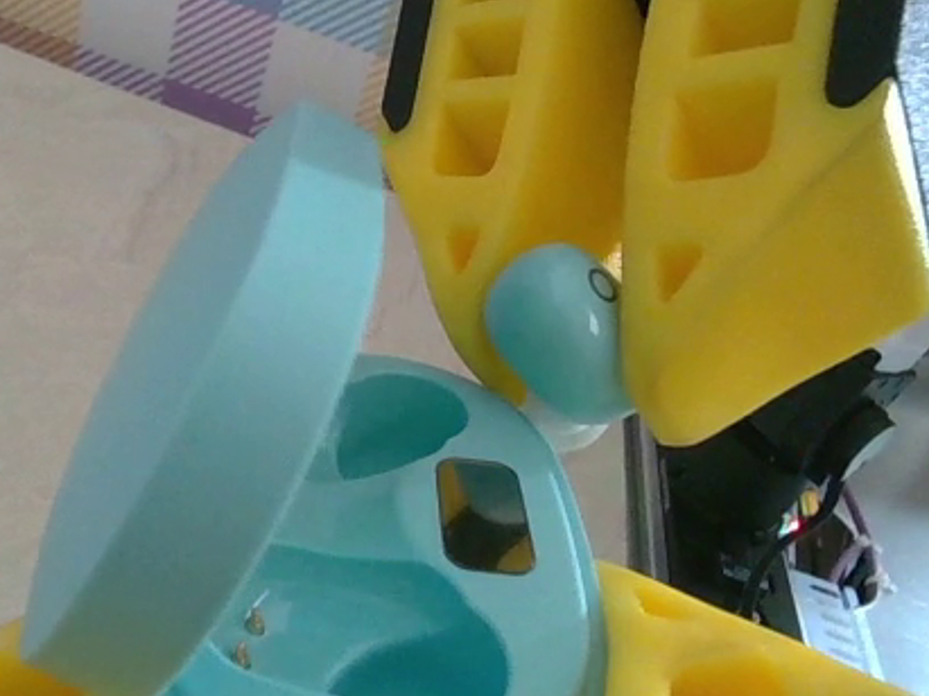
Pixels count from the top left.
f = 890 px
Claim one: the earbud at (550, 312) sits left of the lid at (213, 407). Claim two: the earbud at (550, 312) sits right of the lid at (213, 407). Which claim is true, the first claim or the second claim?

the second claim

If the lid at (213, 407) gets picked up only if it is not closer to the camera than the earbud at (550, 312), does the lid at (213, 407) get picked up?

no

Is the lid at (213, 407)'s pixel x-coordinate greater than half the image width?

no

